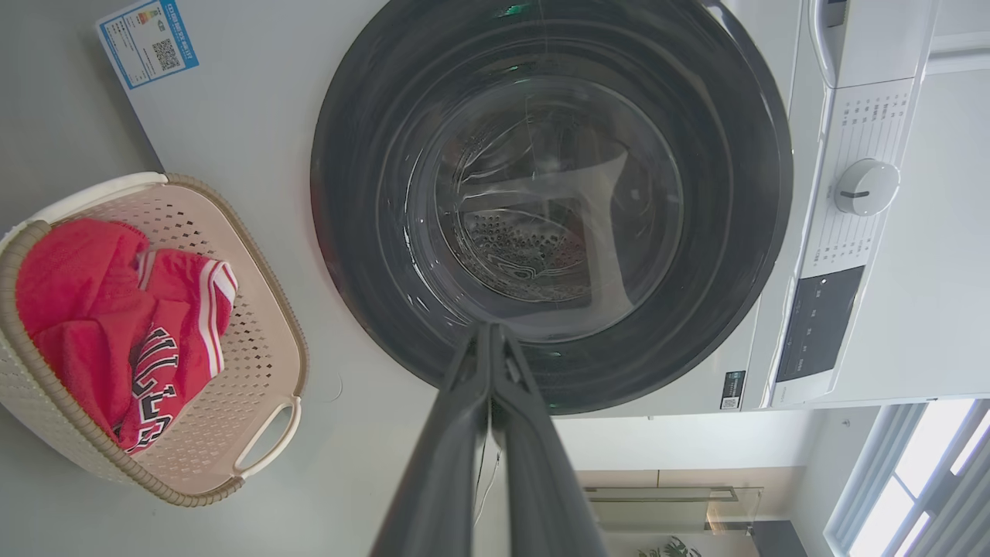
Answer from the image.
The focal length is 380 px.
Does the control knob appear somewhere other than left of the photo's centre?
Yes.
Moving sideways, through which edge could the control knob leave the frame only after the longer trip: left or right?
Left.
